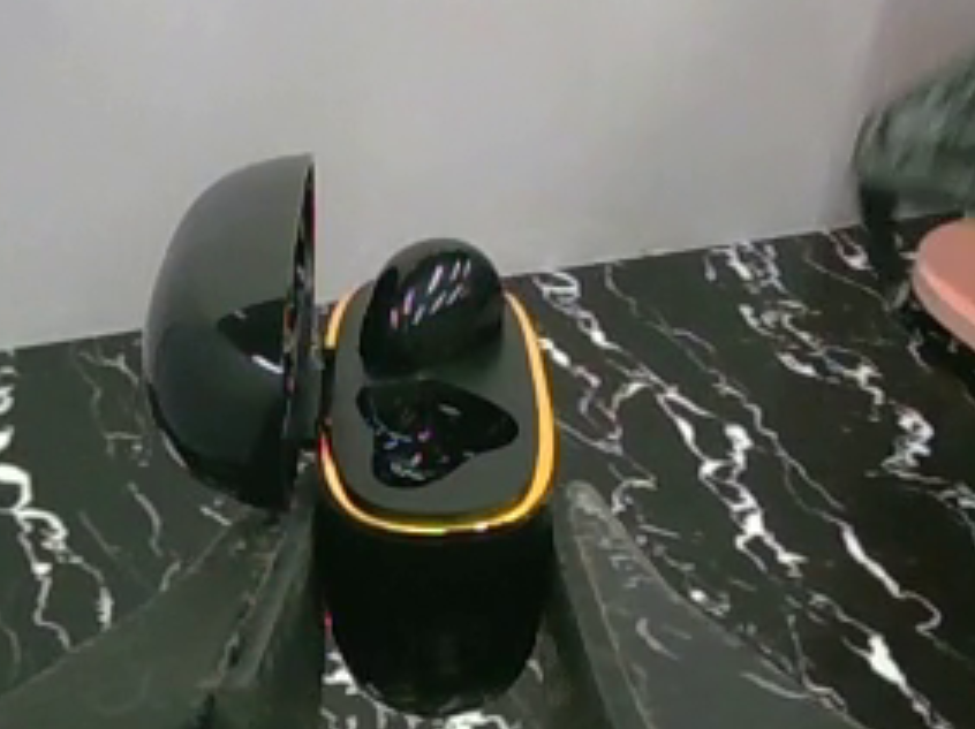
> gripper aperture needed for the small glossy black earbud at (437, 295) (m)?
0.015 metres
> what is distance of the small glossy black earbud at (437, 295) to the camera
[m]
0.148 metres
